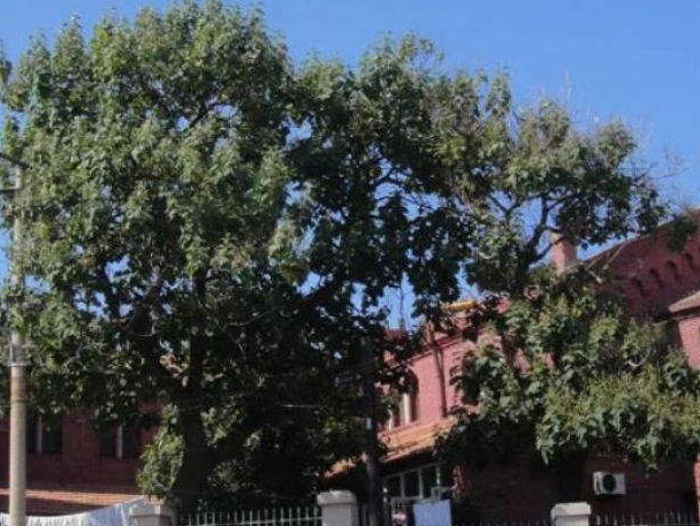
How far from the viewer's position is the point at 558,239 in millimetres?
22407

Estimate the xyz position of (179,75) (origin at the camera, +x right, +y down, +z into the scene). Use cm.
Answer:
(-305, -335, 2044)

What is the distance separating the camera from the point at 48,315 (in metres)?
19.5

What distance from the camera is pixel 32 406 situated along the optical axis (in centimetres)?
2254

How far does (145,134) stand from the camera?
19011 mm

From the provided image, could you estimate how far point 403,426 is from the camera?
34.9 metres

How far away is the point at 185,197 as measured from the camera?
1865 cm

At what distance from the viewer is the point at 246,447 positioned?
25.1 m

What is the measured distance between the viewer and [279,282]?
1988cm

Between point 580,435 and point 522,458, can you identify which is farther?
point 522,458

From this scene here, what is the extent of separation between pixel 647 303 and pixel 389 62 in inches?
418

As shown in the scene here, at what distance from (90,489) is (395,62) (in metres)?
21.7

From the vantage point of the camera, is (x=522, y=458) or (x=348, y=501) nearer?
(x=348, y=501)

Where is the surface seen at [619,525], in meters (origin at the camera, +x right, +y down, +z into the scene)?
(4.68, 4.55, 20.21)

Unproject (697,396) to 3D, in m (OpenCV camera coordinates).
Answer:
(6.03, 2.32, 20.28)

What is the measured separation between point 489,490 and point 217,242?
34.0ft

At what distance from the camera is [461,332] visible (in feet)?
78.5

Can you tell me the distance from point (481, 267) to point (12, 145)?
9.23 meters

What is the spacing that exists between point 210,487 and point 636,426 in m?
9.25

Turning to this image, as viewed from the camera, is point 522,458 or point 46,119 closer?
point 46,119

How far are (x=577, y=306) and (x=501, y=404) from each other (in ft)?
7.41
